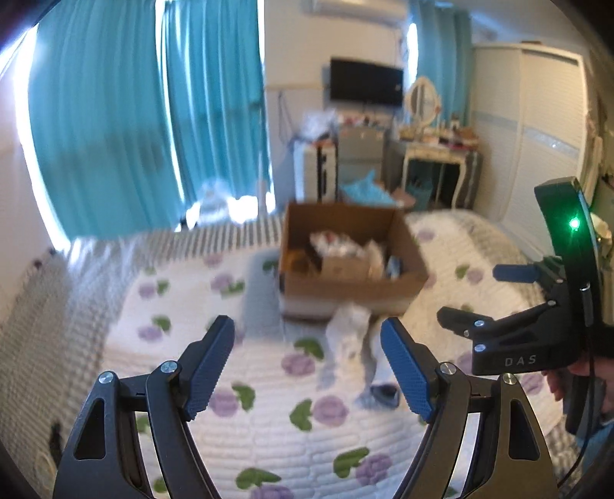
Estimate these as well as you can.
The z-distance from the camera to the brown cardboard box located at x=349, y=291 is 31 centimetres.
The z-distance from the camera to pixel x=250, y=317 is 37 centimetres.
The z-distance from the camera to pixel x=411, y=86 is 162 centimetres.
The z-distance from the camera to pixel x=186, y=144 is 181 centimetres.
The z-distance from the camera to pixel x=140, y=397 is 6 centimetres.
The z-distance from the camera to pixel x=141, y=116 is 119 centimetres.
